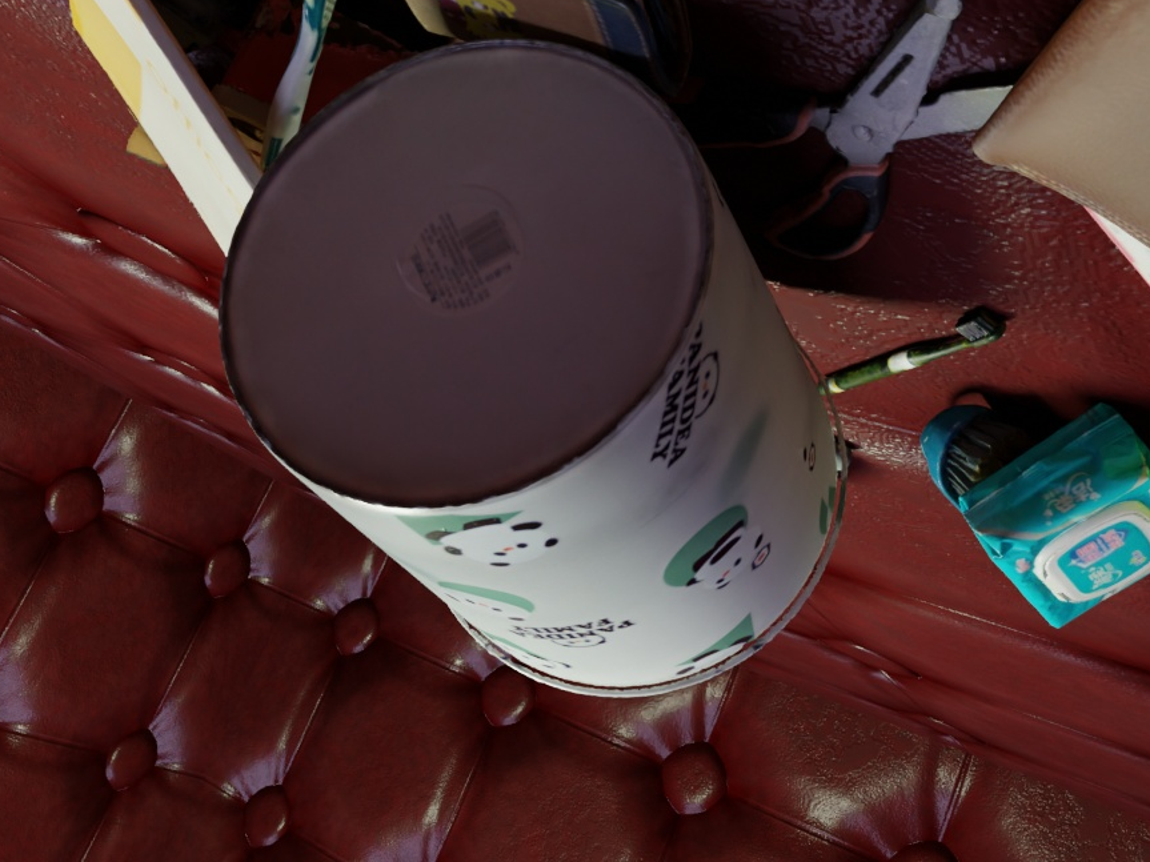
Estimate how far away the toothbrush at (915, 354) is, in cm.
65.6
